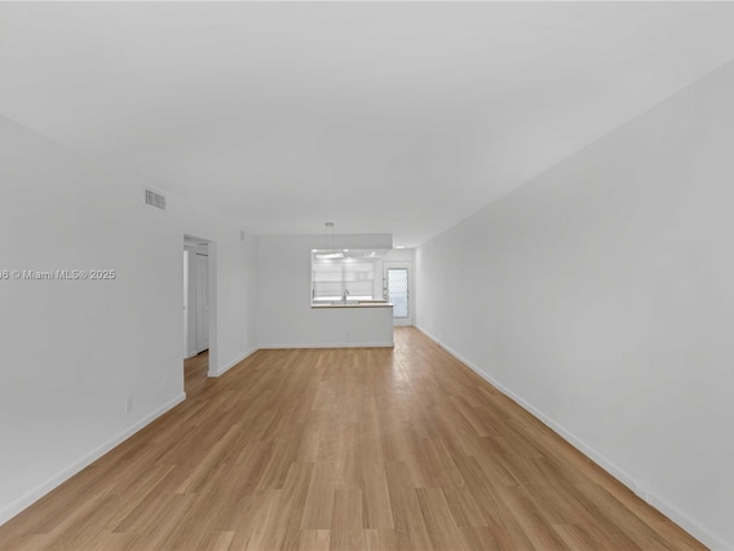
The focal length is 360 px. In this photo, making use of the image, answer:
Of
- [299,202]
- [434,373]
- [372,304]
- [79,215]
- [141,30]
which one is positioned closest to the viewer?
[141,30]

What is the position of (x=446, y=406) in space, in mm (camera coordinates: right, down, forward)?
(917, 1514, 4131)

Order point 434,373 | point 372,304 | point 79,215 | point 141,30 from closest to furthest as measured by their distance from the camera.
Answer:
point 141,30 < point 79,215 < point 434,373 < point 372,304

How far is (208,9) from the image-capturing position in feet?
4.47

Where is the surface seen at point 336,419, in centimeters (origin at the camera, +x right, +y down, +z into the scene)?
(-32, 152, 376)

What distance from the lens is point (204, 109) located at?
214 centimetres

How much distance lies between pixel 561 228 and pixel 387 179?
1.72 m

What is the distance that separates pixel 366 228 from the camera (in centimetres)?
700

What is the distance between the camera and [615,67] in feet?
5.95

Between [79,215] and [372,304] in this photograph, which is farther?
[372,304]

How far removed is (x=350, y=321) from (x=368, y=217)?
286 cm

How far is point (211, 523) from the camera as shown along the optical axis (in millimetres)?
2136

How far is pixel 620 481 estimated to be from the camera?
2549mm

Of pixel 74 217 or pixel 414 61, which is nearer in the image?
pixel 414 61

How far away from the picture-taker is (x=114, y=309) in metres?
3.16

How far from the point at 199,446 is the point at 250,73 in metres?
3.00

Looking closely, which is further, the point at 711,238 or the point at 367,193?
the point at 367,193

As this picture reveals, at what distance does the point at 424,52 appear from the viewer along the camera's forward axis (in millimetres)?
1647

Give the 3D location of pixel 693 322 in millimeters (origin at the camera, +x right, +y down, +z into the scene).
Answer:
(1836, 266, 2030)

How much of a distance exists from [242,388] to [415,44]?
15.1 feet

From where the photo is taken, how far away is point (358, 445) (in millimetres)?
3163

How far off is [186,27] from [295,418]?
3.45m

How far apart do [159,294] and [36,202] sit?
163cm
